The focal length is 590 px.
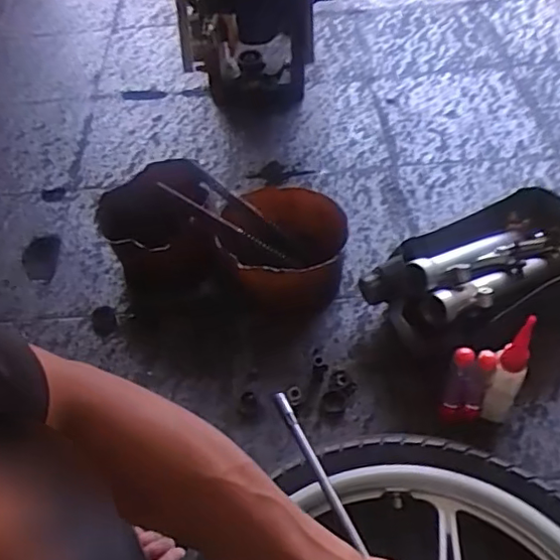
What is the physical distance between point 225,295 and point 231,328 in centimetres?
5.0

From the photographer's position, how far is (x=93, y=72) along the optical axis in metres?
1.372

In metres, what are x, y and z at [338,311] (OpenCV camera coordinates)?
(0.089, 0.048, 0.895)

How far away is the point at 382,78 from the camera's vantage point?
49.55 inches

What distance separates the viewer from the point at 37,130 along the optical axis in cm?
121.8

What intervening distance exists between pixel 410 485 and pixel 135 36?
48.16 inches

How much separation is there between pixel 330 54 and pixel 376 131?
0.293 m

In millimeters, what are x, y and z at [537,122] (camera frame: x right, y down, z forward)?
(490, -300, 1146)

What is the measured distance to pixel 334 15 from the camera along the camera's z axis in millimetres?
1430

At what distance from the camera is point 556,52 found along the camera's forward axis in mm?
1279

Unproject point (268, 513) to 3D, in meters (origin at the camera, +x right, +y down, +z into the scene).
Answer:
(-0.008, 0.163, 0.412)

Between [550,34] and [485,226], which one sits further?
[550,34]

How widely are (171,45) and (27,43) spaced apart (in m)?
0.369

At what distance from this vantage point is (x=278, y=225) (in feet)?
2.893

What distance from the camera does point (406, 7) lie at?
4.736ft

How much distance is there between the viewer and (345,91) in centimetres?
124.2

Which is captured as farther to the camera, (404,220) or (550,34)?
(550,34)

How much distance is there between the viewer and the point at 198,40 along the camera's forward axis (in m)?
0.870

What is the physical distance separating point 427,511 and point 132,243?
522 millimetres

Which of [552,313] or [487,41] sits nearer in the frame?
[552,313]

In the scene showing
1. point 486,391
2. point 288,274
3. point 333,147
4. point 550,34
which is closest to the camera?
point 486,391

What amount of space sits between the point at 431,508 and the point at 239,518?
1.097 feet

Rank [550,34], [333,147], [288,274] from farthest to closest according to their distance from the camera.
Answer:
[550,34] → [333,147] → [288,274]
